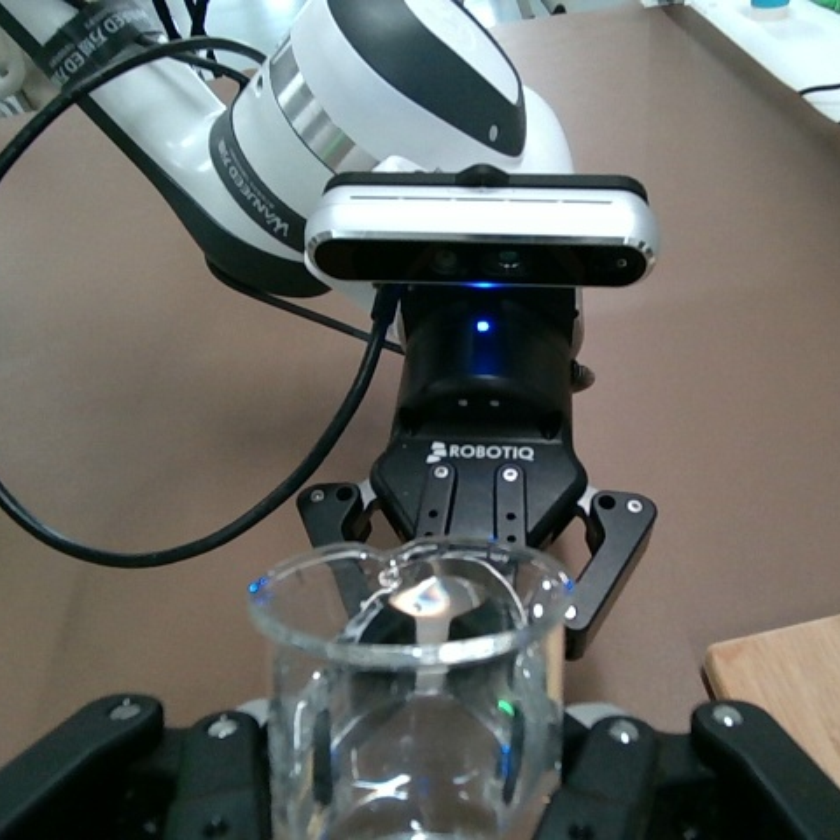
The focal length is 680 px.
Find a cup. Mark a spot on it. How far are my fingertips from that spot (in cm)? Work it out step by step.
Where the fingertips would meet: pixel (444, 669), depth ≈ 16.4 cm
Cup: pixel (417, 716), depth ≈ 11.4 cm
Forward = object depth − fingertip depth = 11.4 − 16.4 = -5.0 cm
Right of the fingertips ≈ -0.1 cm
Down from the fingertips ≈ -1.0 cm
Distance = √(forward² + right² + down²) = √((-5.0)² + (-0.1)² + (-1.0)²) = 5.1 cm
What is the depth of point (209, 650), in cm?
37.2
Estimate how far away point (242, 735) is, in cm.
10.8
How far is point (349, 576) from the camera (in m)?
0.148
